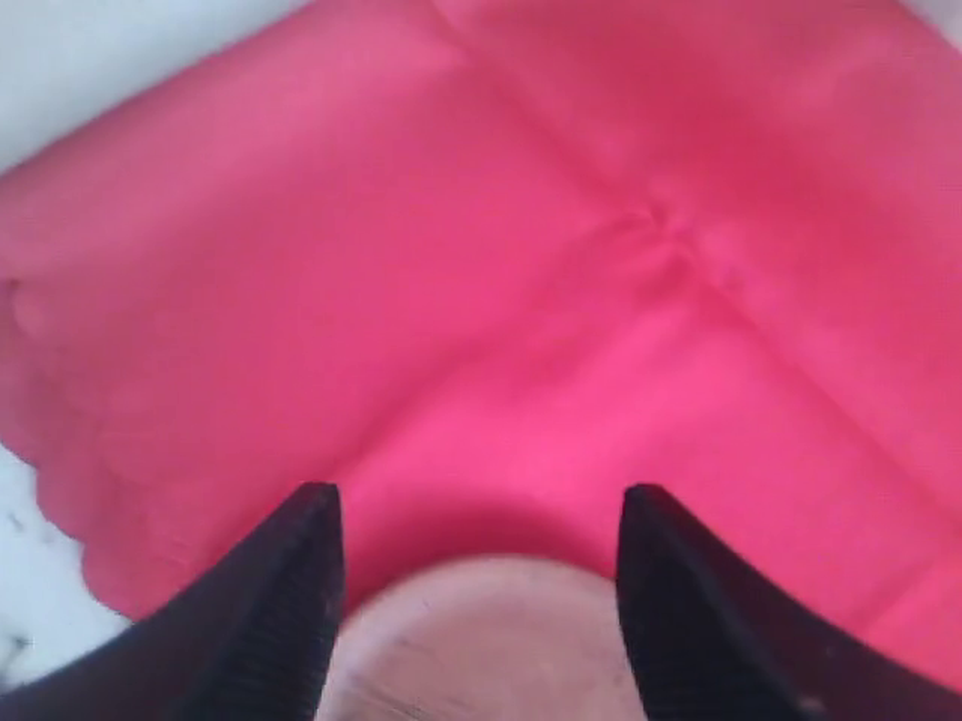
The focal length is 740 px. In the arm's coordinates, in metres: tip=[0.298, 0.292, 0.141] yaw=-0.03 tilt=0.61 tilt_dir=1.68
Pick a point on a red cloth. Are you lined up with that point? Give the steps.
Red cloth: pixel (483, 263)
Going straight down, the gripper lands at: (514, 526)
Offset right in the image ≈ -0.013 m
Offset up in the image ≈ 0.106 m
Image right, in the arm's axes = (cos(yaw), sin(yaw)) = (cos(-0.03), sin(-0.03)) = (1.000, -0.030)
Image up, in the arm's axes = (-sin(yaw), cos(yaw)) = (0.030, 1.000)
Move = offset right × image right + offset up × image up = -0.013 × (1.000, -0.030) + 0.106 × (0.030, 1.000) = (-0.010, 0.106) m
Goal = tip + move = (0.298, 0.292) + (-0.010, 0.106) = (0.288, 0.398) m
Length of the move = √((-0.010)² + 0.106²) = 0.106 m
Lined up (within 0.02 m)? 0.106 ≥ 0.02, so no
